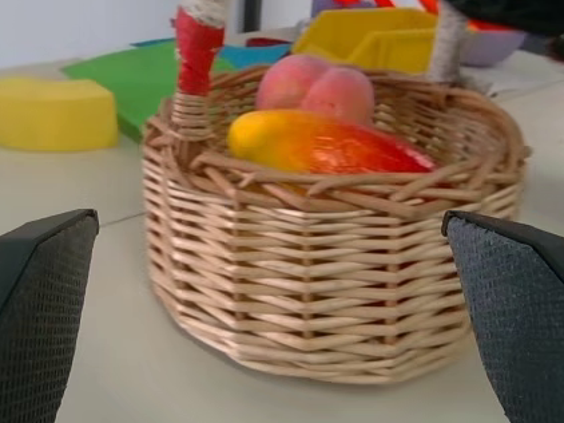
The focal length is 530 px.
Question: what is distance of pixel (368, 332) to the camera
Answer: Estimated at 23.2cm.

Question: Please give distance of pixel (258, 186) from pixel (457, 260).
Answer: Best guess: 11.8cm.

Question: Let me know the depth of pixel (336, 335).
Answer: 23.4cm from the camera.

